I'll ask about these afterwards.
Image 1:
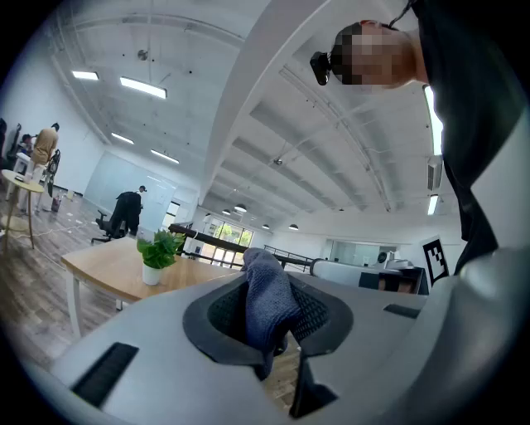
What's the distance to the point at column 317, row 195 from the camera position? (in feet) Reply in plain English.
I'd say 16.6 ft.
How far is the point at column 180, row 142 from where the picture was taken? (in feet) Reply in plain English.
Its depth is about 12.8 ft.
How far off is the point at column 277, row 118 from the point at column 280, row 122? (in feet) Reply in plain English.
I'd say 0.5 ft.
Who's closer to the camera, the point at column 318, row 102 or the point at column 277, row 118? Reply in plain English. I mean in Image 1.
The point at column 318, row 102 is nearer.
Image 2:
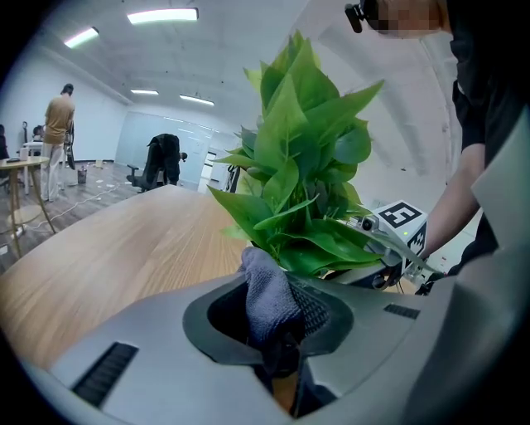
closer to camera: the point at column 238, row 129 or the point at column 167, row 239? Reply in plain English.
The point at column 167, row 239 is in front.
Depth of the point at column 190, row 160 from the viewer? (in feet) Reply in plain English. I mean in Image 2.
About 13.7 ft from the camera.
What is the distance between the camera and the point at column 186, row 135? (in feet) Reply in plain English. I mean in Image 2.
The depth is 12.7 ft.
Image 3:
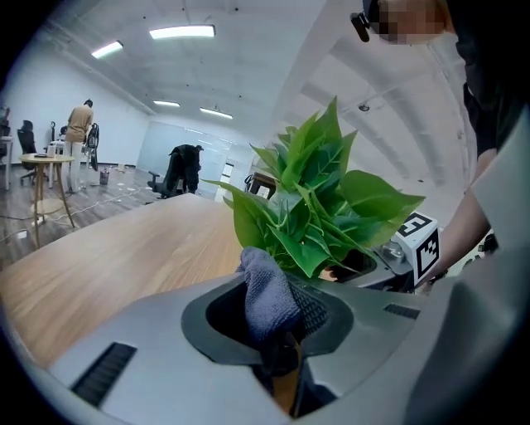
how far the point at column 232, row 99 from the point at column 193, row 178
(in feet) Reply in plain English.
That's roughly 11.7 ft.
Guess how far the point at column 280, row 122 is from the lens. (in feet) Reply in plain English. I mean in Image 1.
It's roughly 8.0 ft from the lens.
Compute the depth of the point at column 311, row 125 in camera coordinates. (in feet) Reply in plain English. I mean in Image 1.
Around 7.4 ft.
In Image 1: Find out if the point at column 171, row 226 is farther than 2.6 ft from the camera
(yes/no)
Yes.
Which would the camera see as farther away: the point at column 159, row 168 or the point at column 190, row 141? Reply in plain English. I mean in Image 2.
The point at column 190, row 141, by depth.
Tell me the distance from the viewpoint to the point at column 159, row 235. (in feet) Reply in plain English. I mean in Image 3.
I'd say 0.8 ft.
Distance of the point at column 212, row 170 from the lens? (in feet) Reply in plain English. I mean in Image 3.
Maybe 15.4 ft.
